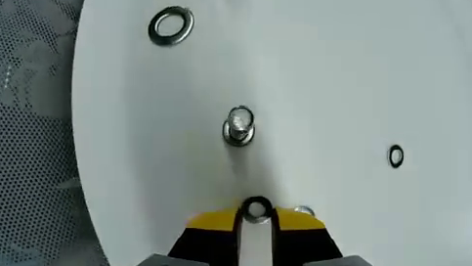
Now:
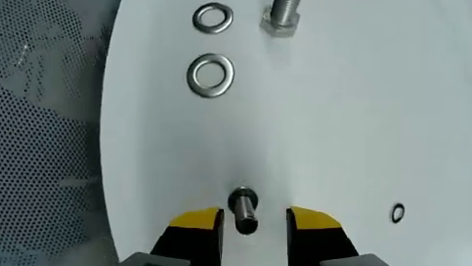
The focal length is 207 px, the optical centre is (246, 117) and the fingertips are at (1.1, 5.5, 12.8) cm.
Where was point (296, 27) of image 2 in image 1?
out of view
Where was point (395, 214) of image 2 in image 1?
[394, 156]
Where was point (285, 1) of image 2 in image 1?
out of view
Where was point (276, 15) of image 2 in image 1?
out of view
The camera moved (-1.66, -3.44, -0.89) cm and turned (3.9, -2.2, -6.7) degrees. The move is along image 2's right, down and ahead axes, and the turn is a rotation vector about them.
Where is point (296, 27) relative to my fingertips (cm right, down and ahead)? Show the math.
Same point in image 1: out of view, so can't triangulate
Depth by eye ~ 16.5 cm
Right of the camera ~ 4.4 cm
Down from the camera ~ -7.9 cm
Offset = (right, down, depth) - fingertips = (4.4, -7.9, 16.5) - (1.1, 5.5, 12.8) = (3.3, -13.4, 3.7) cm
Would closing now pinch that exact spot? no
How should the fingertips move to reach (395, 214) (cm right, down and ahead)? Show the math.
Same point in image 1: (394, 156)
Lens distortion: too large to triangulate
Depth by eye ~ 14.1 cm
Right of the camera ~ 14.1 cm
Down from the camera ~ 9.1 cm
Offset = (right, down, depth) - fingertips = (14.1, 9.1, 14.1) - (1.1, 5.5, 12.8) = (13.0, 3.6, 1.3) cm
Would closing now pinch that exact spot? no
